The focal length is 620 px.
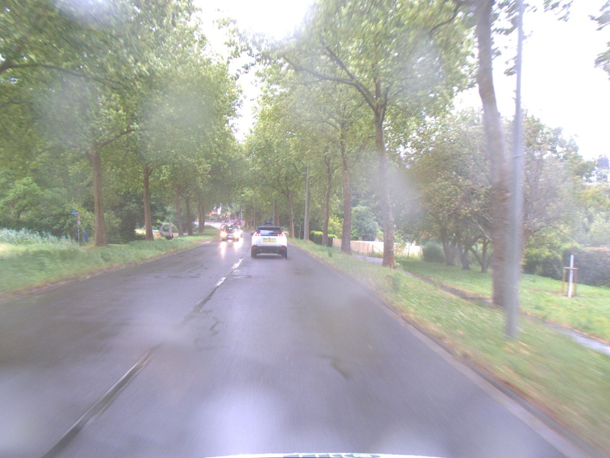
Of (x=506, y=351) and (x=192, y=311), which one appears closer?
(x=506, y=351)

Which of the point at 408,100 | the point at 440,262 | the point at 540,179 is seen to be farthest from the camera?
the point at 440,262

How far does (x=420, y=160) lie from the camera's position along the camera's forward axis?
149ft

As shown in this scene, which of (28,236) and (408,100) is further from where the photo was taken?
(28,236)

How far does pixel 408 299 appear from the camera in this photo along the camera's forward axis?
40.9ft

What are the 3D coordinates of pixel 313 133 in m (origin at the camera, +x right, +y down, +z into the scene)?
(0.55, -5.74, 38.70)

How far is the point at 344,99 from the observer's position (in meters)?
30.2

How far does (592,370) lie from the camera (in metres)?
6.40

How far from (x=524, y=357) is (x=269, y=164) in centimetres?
7025

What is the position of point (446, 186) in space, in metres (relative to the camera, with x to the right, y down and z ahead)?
(8.06, -2.34, 35.18)

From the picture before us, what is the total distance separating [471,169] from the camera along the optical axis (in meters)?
39.3

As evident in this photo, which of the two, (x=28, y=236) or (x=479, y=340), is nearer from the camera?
(x=479, y=340)

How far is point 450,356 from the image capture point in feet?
25.1

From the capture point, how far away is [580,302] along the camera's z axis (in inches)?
1025

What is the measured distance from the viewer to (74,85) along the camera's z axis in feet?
82.0

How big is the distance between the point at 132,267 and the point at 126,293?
29.9ft

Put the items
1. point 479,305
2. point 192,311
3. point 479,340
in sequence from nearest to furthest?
point 479,340
point 192,311
point 479,305

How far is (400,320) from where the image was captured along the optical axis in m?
10.7

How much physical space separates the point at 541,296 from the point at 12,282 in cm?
2275

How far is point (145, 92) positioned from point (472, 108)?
28.4 meters

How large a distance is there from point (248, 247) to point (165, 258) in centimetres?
407

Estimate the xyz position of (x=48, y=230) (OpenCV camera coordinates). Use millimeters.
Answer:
(-23710, 160, 56670)

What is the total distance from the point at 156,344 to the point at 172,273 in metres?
11.4
